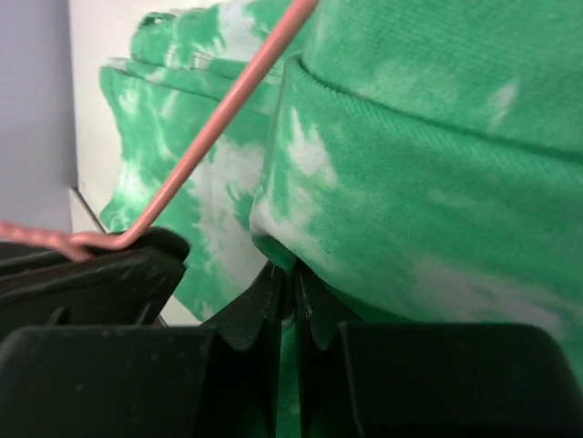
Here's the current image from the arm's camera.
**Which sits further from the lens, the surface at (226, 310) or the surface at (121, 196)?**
surface at (121, 196)

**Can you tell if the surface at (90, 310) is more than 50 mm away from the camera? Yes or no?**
yes

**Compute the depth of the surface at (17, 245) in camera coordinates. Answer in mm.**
114

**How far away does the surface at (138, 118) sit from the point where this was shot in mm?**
246

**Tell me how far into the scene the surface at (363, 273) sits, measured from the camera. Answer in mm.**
107

